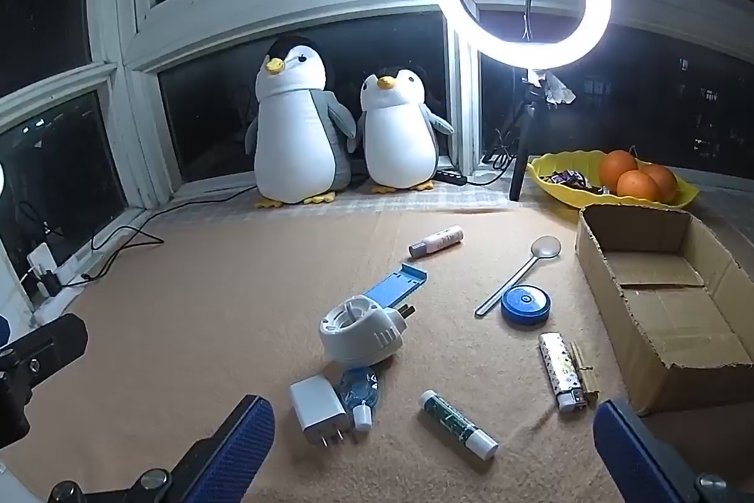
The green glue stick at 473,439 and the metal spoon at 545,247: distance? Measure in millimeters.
276 mm
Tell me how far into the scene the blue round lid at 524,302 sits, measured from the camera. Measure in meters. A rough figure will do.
0.36 m
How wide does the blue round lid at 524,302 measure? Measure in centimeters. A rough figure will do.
5 cm
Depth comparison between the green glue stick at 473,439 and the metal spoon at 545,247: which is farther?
the metal spoon
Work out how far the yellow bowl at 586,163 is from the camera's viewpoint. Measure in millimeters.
625 mm
